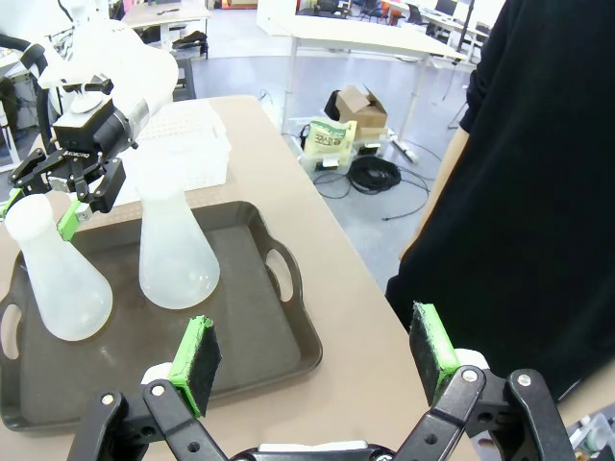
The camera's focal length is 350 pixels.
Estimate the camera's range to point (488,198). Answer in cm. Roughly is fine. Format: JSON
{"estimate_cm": 35}
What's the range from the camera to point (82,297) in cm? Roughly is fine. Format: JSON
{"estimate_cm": 33}
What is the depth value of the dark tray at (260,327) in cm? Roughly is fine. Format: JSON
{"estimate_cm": 40}
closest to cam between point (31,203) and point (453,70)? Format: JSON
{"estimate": "point (31,203)"}
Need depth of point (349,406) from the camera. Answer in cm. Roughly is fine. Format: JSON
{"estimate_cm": 35}
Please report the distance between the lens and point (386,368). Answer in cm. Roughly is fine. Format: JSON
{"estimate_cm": 39}
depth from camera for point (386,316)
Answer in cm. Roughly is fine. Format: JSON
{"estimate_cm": 44}
